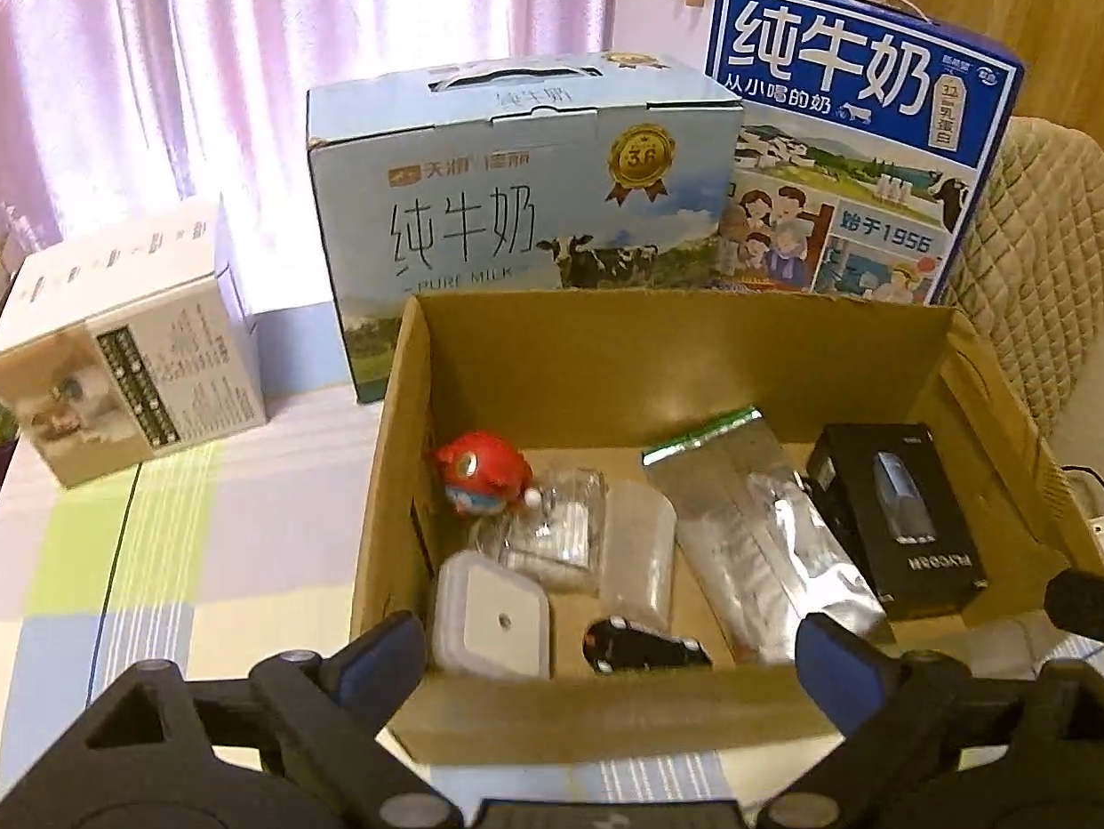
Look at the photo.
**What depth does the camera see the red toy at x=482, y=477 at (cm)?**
33.5 centimetres

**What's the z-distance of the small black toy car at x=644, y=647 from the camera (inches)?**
12.8 inches

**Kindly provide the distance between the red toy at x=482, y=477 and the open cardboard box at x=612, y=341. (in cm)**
10.7 centimetres

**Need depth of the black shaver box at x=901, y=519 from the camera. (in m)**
0.364 metres

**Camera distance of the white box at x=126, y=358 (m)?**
0.332 metres

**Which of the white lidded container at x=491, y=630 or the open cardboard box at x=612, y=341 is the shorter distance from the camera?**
the white lidded container

